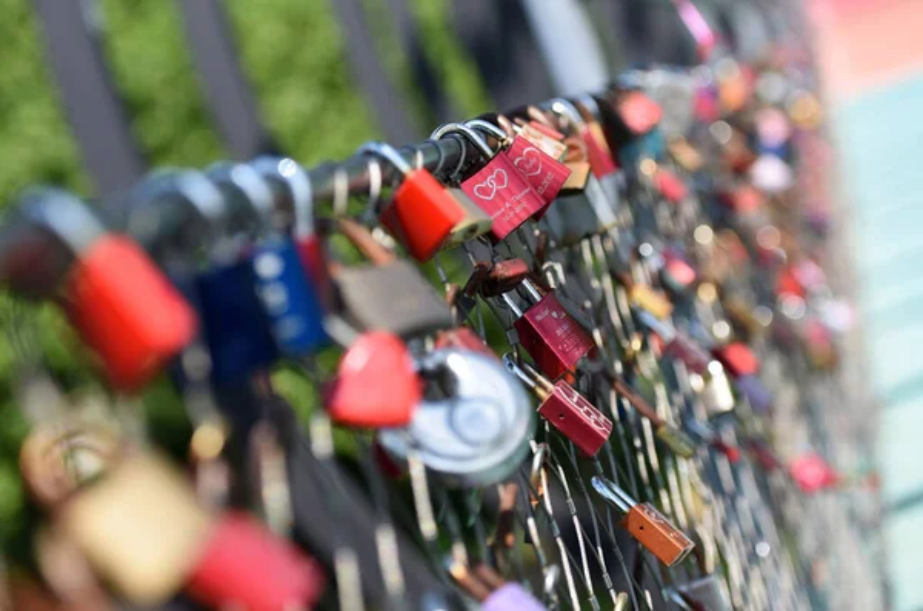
Measured in 3D, the distance from the blue padlock seen at column 276, row 267 to the orange padlock seen at column 417, row 207 is 0.113m.
The camera sees the blue padlock seen at column 276, row 267 at a depth of 0.646m.
Tip to tip, the blue padlock seen at column 276, row 267 measures about 0.069m.
Based on the photo, the length of the padlock seen at column 113, row 293 is estimated at 0.066m.
In camera coordinates, the orange padlock seen at column 417, row 207 has a depth of 0.747m.
